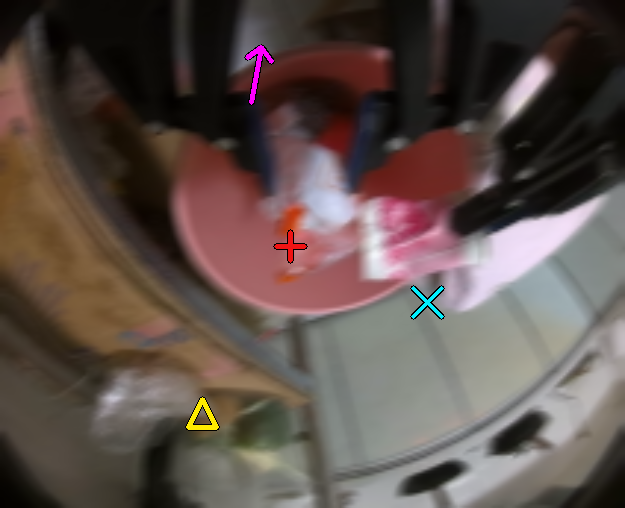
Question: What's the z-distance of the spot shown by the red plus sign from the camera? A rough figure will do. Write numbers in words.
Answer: Thirteen centimetres

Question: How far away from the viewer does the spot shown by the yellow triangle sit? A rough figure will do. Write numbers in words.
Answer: Twenty centimetres

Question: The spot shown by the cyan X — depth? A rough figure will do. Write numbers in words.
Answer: Ninety-one centimetres

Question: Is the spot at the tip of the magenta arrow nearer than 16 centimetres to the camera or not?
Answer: No

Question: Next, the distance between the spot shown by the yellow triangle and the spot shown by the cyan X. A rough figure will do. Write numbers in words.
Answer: Ninety-three centimetres

